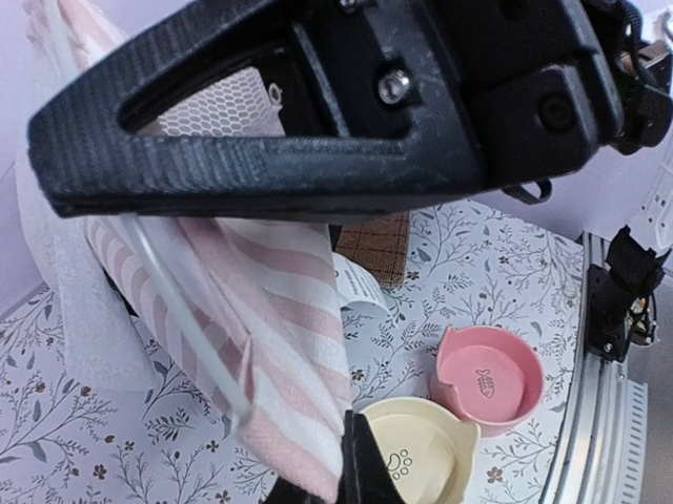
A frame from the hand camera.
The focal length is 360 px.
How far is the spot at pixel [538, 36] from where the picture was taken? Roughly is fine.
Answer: 2 inches
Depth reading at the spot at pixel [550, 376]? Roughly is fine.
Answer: 14 inches
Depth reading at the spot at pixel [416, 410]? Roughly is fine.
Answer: 13 inches
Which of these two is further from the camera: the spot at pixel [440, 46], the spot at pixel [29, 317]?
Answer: the spot at pixel [29, 317]
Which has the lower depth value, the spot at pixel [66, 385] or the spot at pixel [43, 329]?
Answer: the spot at pixel [66, 385]
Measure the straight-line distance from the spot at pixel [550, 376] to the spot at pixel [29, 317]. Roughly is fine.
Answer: 28 inches
